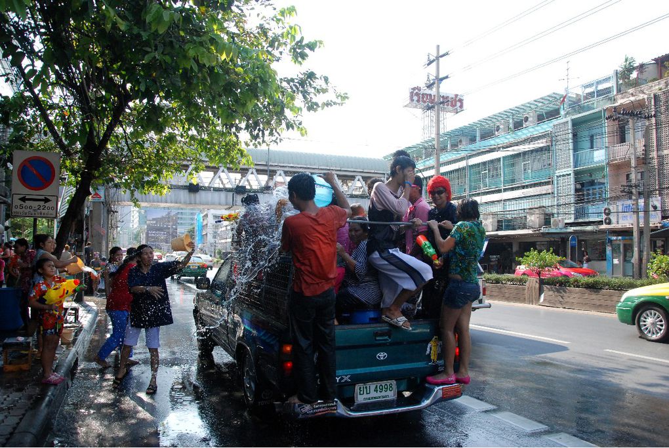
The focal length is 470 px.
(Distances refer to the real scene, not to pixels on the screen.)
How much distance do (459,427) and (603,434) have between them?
4.27ft

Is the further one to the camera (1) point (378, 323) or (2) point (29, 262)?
(2) point (29, 262)

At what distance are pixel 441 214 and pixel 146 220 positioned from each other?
43.9 m

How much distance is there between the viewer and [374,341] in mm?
4137

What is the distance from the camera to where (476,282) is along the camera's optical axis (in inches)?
176

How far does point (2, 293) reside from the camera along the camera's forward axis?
7.89 meters

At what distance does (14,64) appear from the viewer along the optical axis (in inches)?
189

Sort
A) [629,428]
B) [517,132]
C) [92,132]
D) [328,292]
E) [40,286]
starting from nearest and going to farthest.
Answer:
1. [328,292]
2. [629,428]
3. [40,286]
4. [92,132]
5. [517,132]

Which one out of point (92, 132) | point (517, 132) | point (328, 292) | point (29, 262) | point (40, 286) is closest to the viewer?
point (328, 292)

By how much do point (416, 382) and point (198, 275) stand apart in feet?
68.0

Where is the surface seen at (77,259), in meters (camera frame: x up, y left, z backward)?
(-0.58, 4.20, -7.75)

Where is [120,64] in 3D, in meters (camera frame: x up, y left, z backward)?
(2.25, 3.03, -6.70)

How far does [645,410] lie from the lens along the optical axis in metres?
5.07

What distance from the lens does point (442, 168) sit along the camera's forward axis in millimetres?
40719

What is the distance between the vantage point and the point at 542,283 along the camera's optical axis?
16.3 m

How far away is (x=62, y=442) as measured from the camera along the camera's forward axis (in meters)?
4.18

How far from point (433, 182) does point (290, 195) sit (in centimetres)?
166

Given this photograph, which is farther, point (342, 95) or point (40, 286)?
point (342, 95)

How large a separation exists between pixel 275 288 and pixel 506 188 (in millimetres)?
32901

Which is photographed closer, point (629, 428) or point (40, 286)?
point (629, 428)

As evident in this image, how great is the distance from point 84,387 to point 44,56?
3.92m

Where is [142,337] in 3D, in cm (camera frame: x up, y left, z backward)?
(-233, 395, -975)

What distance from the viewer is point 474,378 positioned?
6371mm
